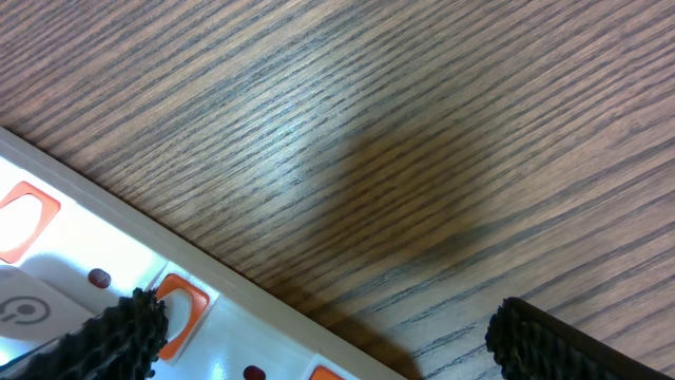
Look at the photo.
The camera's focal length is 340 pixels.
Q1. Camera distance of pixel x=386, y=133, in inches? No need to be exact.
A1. Maybe 5 in.

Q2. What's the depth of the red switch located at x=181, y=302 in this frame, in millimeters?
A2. The camera is 102 mm from the red switch located at x=181, y=302.

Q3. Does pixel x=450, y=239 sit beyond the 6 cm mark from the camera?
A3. yes

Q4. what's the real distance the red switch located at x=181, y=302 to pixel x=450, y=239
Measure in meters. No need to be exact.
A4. Roughly 0.09 m in a straight line.

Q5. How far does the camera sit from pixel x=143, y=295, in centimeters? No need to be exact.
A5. The depth is 9 cm.

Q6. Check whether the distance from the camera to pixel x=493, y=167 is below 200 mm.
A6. yes

